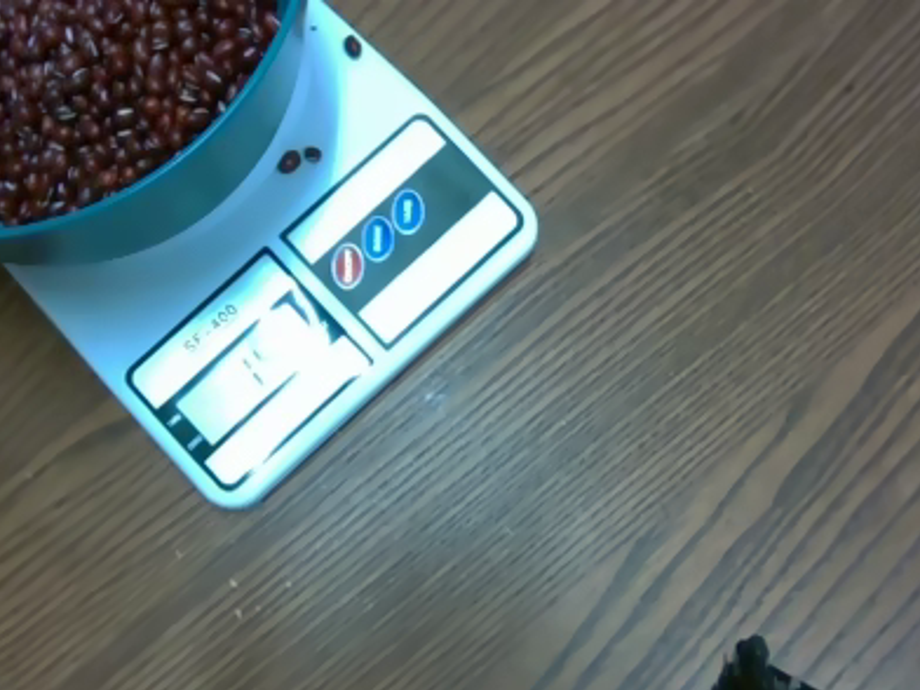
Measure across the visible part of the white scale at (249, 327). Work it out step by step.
True size: about 15.1 cm
Edge pixels: (119, 397), (438, 110)
Apparent size = sqrt((438 - 119)^2 + (397 - 110)^2) = 429 px
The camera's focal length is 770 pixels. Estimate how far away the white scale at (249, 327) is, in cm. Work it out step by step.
Depth = focal length * true size / apparent size = 770 * 15.1 / 429 = 27.1 cm
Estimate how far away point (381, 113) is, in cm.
27.1
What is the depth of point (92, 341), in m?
0.27
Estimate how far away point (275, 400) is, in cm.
26.3
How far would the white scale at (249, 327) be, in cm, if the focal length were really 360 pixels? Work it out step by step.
Depth = focal length * true size / apparent size = 360 * 15.1 / 429 = 12.7 cm
